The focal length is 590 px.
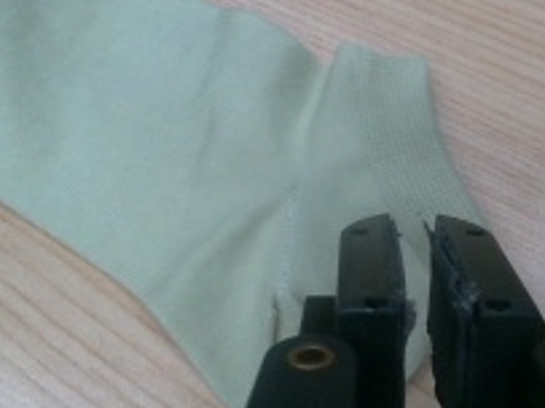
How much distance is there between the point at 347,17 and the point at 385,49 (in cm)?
1.6

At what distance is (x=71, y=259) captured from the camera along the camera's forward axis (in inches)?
6.02

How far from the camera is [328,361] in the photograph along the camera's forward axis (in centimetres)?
7.0

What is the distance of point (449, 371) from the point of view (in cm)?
7.9

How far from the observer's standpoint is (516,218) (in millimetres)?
139

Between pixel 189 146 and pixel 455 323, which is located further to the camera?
pixel 189 146

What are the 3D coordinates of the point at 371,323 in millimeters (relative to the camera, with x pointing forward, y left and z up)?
(76, -13, -16)

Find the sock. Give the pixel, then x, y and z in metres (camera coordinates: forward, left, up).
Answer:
(135,122), at (0.165, 0.036, 0.022)

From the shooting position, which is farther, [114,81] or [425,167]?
[114,81]

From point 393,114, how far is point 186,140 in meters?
0.06

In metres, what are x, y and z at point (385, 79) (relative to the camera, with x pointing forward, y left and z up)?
(0.159, -0.031, 0.034)

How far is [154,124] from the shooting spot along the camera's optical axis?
16.4 centimetres

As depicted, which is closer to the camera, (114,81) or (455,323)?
(455,323)

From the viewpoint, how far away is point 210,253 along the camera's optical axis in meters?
0.14

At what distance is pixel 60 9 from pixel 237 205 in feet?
0.29

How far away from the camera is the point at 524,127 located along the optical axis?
14.8 cm

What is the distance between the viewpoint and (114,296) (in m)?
0.15

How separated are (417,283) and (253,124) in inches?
2.46
